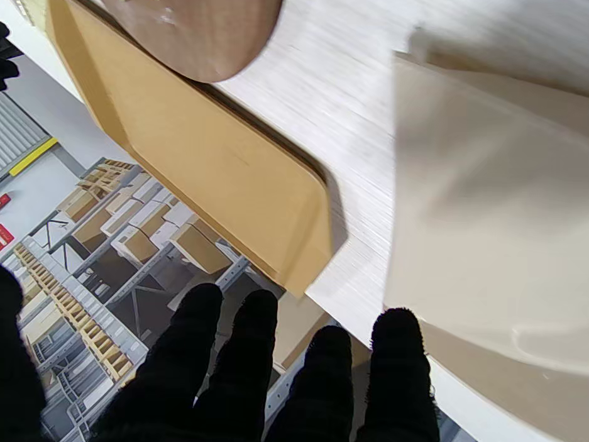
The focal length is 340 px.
<question>Estimate depth: the dustpan at (523, 216). In centimetres, please. Answer in JSON.</question>
<answer>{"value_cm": 19.5}</answer>
<question>What's the depth to pixel (504, 305) in centimetres? Answer in JSON.</question>
<answer>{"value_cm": 24.3}</answer>
<question>Please report the distance between the lens and pixel (518, 151). In centimetres, please. Answer in JSON.</question>
<answer>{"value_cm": 17.3}</answer>
<question>Which object, pixel (294, 104) or pixel (473, 150), has more distance to the camera? Answer in JSON.</question>
<answer>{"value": "pixel (294, 104)"}</answer>
<question>Which is the more faraway one, pixel (549, 62) or pixel (400, 248)? Answer in JSON.</question>
<answer>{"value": "pixel (400, 248)"}</answer>
